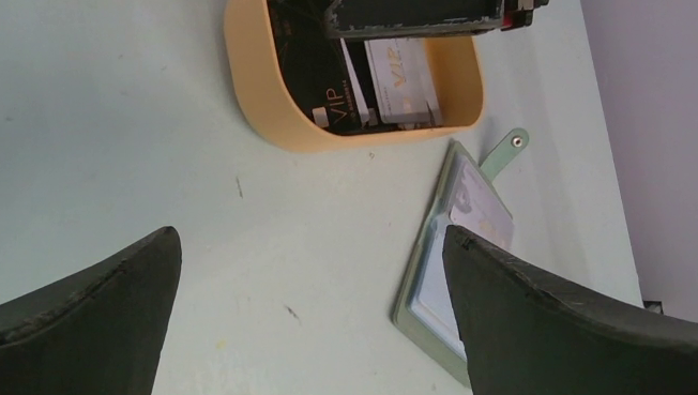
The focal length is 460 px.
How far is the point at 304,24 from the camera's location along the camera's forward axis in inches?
9.80

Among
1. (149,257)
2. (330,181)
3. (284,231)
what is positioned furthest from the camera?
(330,181)

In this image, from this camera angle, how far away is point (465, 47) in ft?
1.10

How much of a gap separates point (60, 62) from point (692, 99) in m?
0.78

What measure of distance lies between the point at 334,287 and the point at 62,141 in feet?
0.52

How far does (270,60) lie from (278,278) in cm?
11.0

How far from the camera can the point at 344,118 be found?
25.7 cm

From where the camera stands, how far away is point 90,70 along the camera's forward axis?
0.18 metres

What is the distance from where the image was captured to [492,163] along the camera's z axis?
0.41m

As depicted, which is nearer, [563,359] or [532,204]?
[563,359]

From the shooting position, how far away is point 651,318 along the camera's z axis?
0.08 meters

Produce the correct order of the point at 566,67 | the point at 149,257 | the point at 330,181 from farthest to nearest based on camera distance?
the point at 566,67
the point at 330,181
the point at 149,257

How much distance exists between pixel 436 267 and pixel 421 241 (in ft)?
0.07

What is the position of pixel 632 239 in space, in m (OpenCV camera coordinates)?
(0.436, 0.064, 0.742)

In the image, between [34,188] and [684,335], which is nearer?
[684,335]

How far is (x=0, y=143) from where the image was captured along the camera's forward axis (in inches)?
6.15

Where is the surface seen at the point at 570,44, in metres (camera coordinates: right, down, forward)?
(0.292, -0.203, 0.621)

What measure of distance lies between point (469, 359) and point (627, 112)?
72.8 centimetres

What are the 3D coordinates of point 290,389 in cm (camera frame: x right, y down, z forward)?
(-3.0, 9.7, 23.4)

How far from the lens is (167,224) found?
0.20 metres

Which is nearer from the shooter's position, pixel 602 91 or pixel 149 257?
pixel 149 257

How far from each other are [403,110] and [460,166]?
0.09 metres

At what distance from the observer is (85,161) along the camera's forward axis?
176mm
